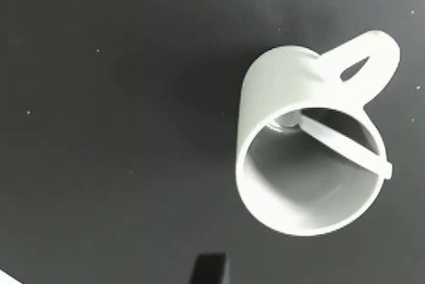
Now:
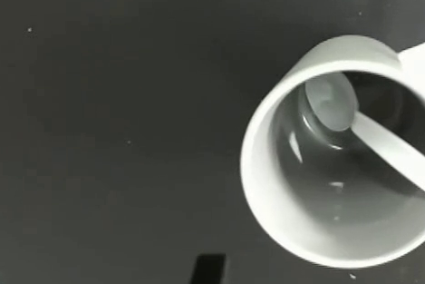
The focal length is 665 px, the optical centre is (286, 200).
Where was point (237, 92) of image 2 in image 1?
[203, 112]
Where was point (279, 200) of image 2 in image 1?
[267, 198]
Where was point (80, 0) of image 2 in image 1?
[61, 79]
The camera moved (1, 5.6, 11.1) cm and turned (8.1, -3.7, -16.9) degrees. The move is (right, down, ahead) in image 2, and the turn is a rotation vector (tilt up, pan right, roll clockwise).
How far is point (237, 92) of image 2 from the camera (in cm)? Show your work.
Same point in image 1: (203, 112)
Lens distortion: small
With the camera's turn undone = (203, 112) rotated by (-8.1, 3.7, 16.9) degrees = (261, 192)
Shift in y = 192 - 92 = 100 px
Pixels from centre = 192 - 200 = -8 px
Depth = (focal length · move down - pixels from centre · move ahead) / shift = (665 · 5.6 - (-8) · 11.1) / 100 = (3724 - (-88.8)) / 100 = 3812.8 / 100 = 38.1 cm
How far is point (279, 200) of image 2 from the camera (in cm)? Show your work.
Same point in image 1: (267, 198)
Lens distortion: small
With the camera's turn undone = (267, 198) rotated by (-8.1, 3.7, 16.9) degrees = (297, 292)
Shift in y = 292 - 200 = 92 px
Pixels from centre = 292 - 200 = 92 px
Depth = (focal length · move down - pixels from centre · move ahead) / shift = (665 · 5.6 - 92 · 11.1) / 92 = (3724 - 1021.2) / 92 = 2702.8 / 92 = 29.4 cm
